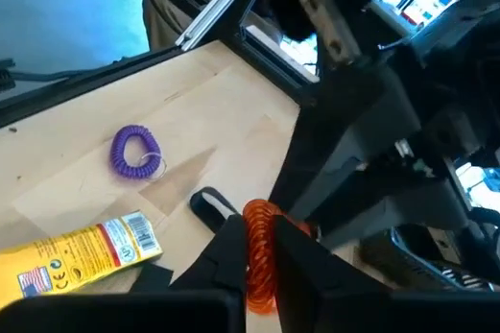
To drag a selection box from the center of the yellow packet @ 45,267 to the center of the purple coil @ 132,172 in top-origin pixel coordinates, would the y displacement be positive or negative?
negative
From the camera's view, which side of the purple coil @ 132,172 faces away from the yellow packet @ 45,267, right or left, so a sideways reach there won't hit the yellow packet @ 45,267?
right
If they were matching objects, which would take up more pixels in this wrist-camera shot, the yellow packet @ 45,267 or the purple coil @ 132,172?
the yellow packet
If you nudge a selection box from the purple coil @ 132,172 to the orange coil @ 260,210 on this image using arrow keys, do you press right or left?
right
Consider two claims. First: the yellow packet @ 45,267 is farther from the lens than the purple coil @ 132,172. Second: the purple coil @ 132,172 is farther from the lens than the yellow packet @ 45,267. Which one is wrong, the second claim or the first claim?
the first claim
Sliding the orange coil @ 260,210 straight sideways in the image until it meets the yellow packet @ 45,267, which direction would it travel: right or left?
left
